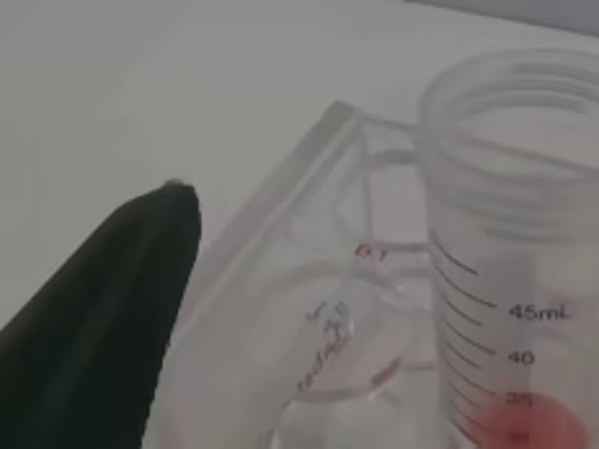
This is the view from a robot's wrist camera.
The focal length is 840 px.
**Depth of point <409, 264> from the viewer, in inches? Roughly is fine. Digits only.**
10

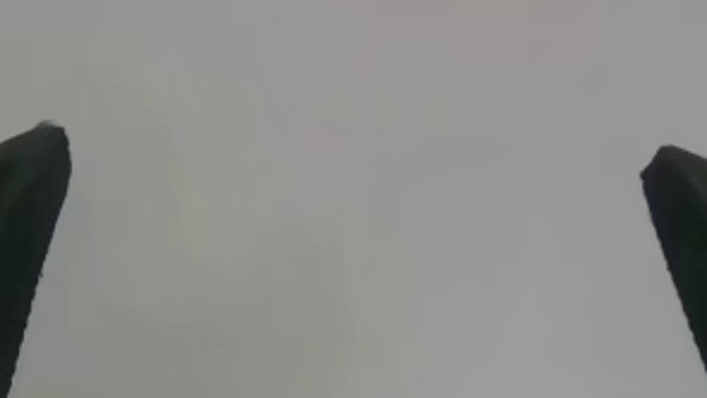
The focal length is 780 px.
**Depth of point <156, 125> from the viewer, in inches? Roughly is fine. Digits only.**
14

